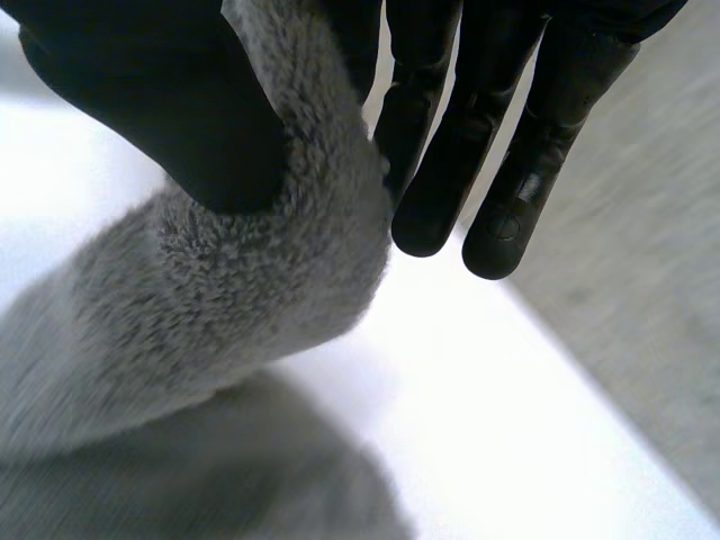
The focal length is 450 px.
What's the spatial distance between the spot at 525,412 and the spot at 683,333? (in centimeters) A rough figure will do.
Answer: 26 cm
What's the camera depth reading for the spot at 687,313? (in centimeters) A rough figure will do.
Answer: 58 cm
Can you tell if the spot at 440,448 is more than 21 cm away from the camera? (Y/N)
Answer: Y
So how far away from us is the spot at 525,412 in this picture? (in centimeters) A rough figure will do.
Answer: 51 cm
Depth of the spot at 83,128 from the viewer? (in centimeters) A rough figure will do.
Answer: 41 cm
How much distance separates the camera from the spot at 683,333? (in centimeters) A rough figure will do.
Answer: 58 cm
Give the depth of the spot at 676,505 relative to the camera. (in centimeters) A rough figure will do.
Answer: 56 cm
